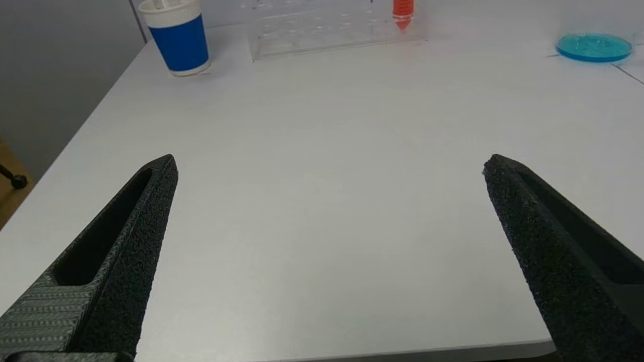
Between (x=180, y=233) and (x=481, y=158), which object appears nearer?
(x=180, y=233)

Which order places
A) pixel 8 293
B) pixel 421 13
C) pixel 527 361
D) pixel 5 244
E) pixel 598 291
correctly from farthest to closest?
pixel 421 13
pixel 5 244
pixel 8 293
pixel 527 361
pixel 598 291

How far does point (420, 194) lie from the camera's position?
1.012ft

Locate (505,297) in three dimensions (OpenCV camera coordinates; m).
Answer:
(0.107, 0.068, 0.235)

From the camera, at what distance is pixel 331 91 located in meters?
0.45

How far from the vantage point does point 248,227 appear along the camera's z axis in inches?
11.76

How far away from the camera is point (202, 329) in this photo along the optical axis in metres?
0.24

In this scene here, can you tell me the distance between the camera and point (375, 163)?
343 millimetres

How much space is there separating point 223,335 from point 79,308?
0.588 feet

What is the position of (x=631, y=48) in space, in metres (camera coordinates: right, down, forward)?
(0.334, -0.144, 0.437)

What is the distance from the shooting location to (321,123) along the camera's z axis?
401mm

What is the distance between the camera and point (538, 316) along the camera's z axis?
225mm

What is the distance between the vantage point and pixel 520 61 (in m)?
0.46

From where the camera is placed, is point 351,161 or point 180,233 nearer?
point 180,233

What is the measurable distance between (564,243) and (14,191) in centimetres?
223.5

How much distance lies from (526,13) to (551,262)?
23.46 inches

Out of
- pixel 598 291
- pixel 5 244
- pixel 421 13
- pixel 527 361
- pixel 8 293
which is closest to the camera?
pixel 598 291

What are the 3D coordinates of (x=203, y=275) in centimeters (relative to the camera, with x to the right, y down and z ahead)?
(-8.3, 6.5, 26.8)

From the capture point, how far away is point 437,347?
0.707ft

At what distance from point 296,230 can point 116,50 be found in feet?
2.11

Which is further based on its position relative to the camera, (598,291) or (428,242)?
(428,242)

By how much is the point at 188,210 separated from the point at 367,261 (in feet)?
0.50

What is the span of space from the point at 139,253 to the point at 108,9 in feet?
2.44
